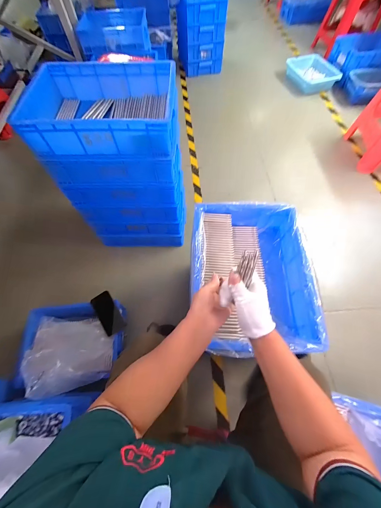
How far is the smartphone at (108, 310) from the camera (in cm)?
80.3
